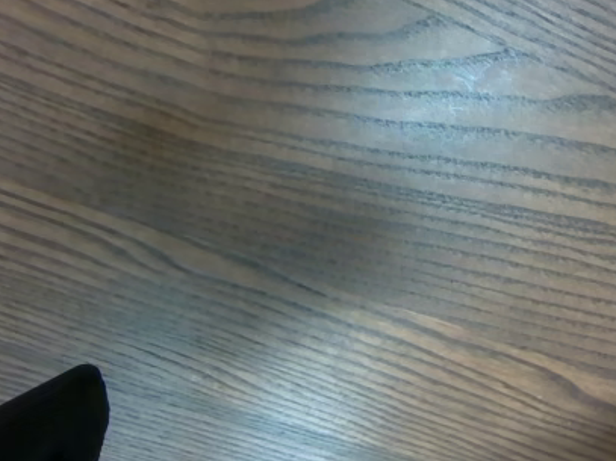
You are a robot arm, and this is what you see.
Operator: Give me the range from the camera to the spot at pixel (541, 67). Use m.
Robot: About 0.195 metres.
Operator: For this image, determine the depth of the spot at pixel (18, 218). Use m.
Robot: About 0.213 metres.
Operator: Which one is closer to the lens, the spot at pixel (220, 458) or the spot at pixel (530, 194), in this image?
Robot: The spot at pixel (530, 194).
